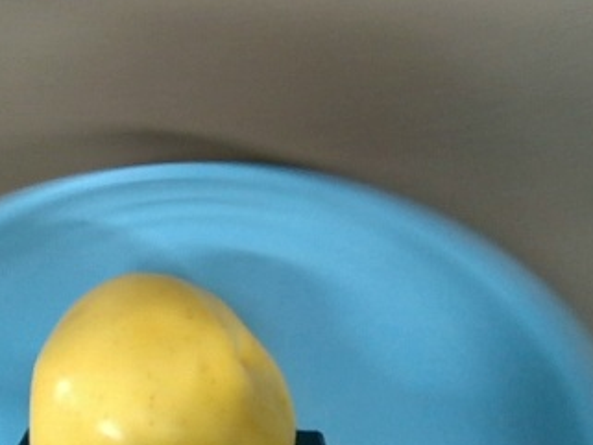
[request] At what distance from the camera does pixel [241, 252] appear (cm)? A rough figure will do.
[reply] About 17 cm.
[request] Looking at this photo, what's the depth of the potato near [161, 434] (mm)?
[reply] About 125 mm.
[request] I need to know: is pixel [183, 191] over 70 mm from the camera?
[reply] Yes.
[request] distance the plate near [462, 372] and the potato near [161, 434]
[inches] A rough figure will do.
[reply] About 4 in.
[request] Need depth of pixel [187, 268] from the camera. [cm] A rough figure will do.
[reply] About 18 cm.
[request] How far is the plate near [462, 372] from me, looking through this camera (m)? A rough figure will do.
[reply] About 0.19 m.
